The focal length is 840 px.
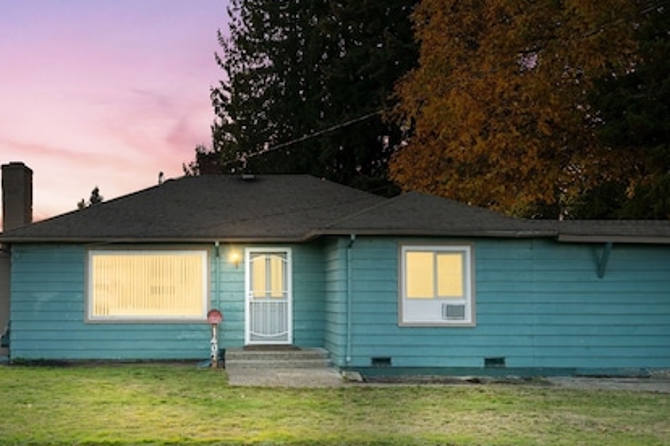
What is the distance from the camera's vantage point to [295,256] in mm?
19189

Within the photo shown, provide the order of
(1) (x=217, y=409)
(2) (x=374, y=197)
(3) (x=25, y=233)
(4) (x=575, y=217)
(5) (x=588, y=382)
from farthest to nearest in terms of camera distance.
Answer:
1. (4) (x=575, y=217)
2. (2) (x=374, y=197)
3. (3) (x=25, y=233)
4. (5) (x=588, y=382)
5. (1) (x=217, y=409)

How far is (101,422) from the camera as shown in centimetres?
1037

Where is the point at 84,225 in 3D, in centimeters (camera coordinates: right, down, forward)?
(-566, 6, 1913)

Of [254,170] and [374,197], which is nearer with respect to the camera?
[374,197]

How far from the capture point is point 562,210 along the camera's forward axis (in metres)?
32.0

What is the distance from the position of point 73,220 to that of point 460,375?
31.2 ft

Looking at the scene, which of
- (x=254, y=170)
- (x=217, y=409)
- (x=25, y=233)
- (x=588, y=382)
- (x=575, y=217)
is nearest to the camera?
(x=217, y=409)

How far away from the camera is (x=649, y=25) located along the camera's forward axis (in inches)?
837

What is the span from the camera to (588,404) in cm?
1258

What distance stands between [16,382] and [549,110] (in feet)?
50.0

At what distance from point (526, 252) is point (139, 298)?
28.1ft

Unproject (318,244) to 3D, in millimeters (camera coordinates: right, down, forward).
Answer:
(-389, 504, 19258)

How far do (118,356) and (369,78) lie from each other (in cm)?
1881

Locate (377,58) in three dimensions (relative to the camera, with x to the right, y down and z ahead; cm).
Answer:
(165, -629, 3269)

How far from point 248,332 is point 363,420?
28.0ft

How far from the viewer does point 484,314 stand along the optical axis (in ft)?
54.6

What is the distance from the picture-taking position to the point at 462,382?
15664mm

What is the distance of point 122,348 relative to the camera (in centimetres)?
1863

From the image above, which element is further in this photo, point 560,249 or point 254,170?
point 254,170

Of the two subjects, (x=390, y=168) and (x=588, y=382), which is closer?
(x=588, y=382)

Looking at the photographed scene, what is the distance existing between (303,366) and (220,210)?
500 centimetres

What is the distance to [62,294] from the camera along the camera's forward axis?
18.6m
